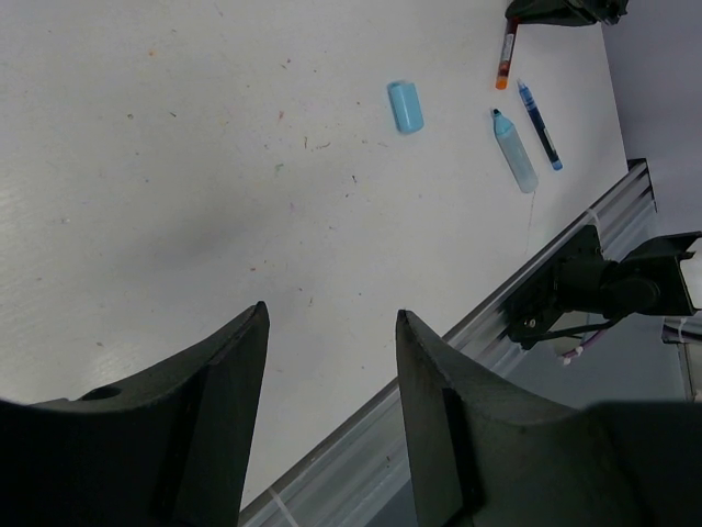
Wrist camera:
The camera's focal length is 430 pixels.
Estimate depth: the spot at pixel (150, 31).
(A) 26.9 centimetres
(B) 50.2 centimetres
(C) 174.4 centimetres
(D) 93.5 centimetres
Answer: A
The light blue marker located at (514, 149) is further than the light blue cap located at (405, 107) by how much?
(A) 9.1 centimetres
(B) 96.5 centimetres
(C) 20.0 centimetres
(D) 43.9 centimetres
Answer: A
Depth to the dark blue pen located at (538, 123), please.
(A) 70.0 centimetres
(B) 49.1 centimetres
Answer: B
